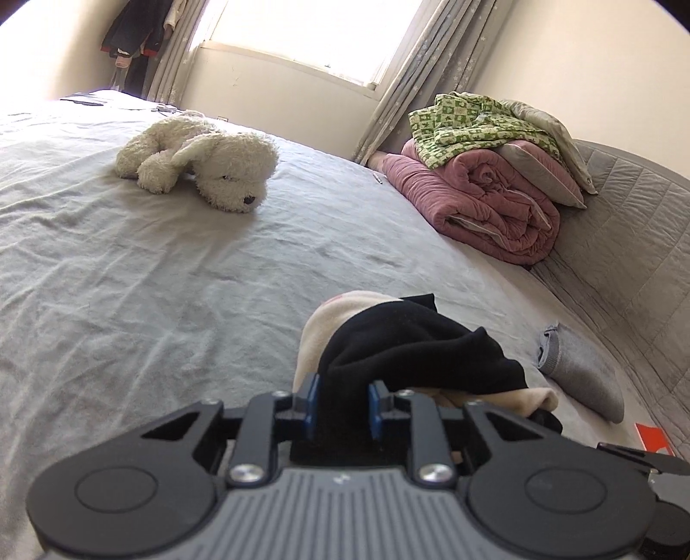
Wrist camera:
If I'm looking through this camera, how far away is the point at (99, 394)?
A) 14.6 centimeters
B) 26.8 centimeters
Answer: A
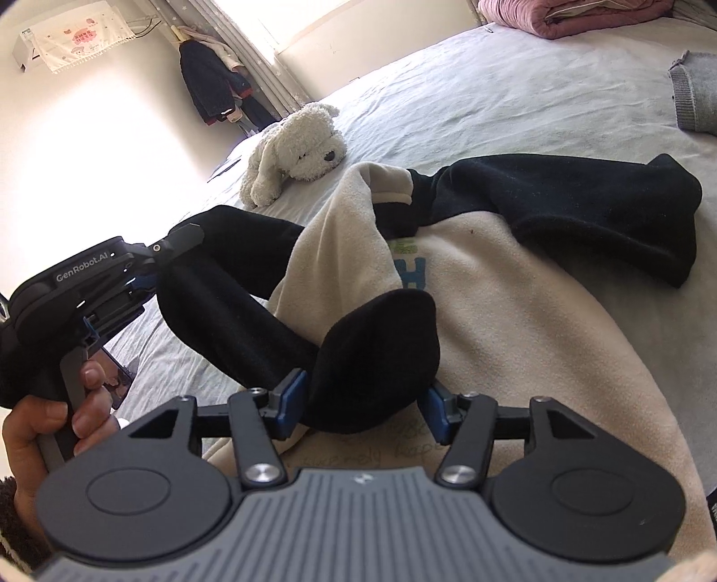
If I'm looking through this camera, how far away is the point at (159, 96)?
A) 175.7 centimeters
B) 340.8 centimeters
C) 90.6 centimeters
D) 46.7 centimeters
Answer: A
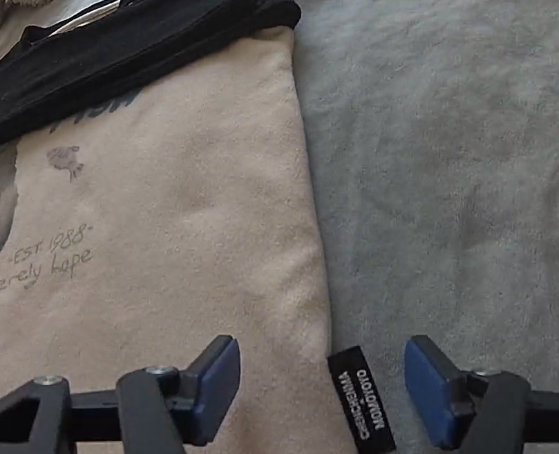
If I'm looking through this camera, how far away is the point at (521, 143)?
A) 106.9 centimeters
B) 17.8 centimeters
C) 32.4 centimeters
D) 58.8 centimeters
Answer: B
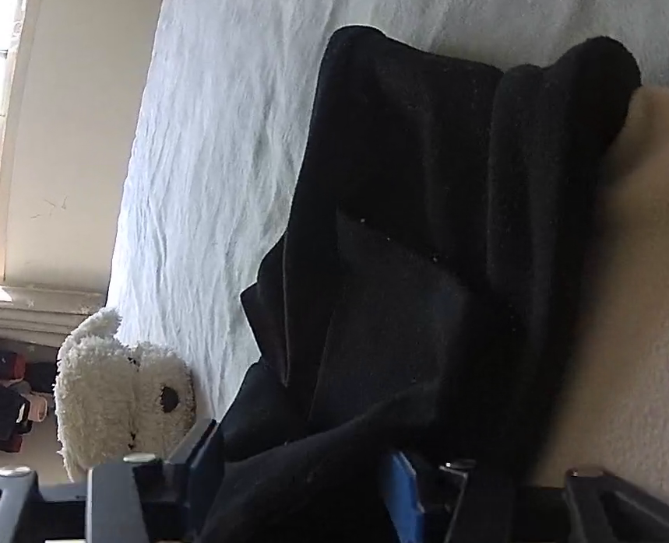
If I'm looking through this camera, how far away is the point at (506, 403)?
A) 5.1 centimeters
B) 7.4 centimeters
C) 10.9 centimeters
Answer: C
